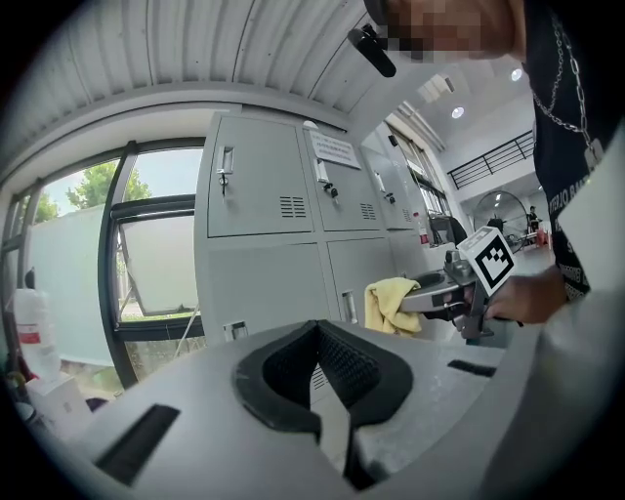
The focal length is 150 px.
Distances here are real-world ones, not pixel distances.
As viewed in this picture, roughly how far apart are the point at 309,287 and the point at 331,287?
66 mm

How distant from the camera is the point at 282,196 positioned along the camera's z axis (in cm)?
38.0

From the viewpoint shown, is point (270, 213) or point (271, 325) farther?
point (270, 213)

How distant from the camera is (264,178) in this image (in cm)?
36.7

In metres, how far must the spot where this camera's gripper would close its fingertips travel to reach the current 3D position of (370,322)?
0.160

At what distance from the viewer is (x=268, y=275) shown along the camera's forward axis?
31.3 centimetres

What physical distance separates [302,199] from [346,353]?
1.280 ft

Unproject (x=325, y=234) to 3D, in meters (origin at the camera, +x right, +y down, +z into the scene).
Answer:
(0.035, -0.038, 0.413)

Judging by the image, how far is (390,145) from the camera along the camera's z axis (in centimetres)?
188.9

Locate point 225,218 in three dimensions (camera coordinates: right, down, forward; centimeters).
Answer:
(-20.1, -6.9, 30.5)

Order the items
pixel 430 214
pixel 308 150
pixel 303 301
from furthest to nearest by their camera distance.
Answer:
pixel 430 214 → pixel 308 150 → pixel 303 301

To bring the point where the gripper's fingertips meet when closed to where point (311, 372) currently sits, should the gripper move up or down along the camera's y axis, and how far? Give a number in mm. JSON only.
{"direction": "down", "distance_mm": 39}

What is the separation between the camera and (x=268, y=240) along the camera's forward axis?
1.109 ft

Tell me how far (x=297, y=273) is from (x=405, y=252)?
1.630 ft

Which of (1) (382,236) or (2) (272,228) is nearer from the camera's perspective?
(2) (272,228)

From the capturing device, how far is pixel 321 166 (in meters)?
0.469

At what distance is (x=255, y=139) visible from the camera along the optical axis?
0.379m

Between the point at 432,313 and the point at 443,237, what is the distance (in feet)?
7.130

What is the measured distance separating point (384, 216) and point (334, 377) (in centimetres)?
58.8

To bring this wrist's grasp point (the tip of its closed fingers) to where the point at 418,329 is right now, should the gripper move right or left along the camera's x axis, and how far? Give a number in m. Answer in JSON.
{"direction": "right", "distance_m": 0.169}

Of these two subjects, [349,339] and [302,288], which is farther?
[302,288]

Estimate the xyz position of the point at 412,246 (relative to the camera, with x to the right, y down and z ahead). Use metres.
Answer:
(0.467, -0.008, 0.619)

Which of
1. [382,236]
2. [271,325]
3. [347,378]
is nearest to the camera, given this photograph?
[347,378]

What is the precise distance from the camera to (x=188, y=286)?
0.850 m

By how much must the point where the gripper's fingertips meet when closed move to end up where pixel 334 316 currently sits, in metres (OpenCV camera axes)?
(0.048, 0.128, 0.257)

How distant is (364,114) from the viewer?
1.172 m

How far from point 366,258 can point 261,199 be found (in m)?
0.361
